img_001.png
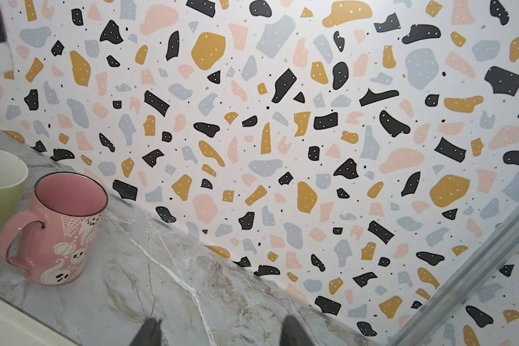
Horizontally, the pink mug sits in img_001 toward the left.
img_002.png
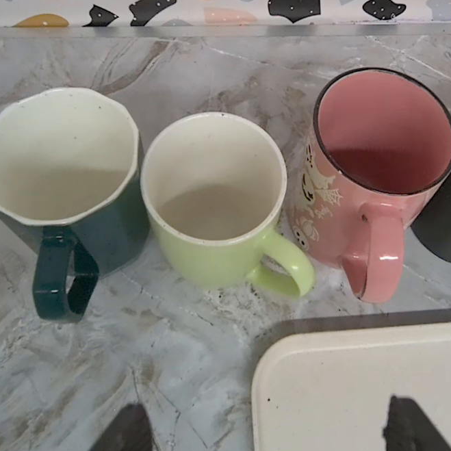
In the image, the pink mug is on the right.
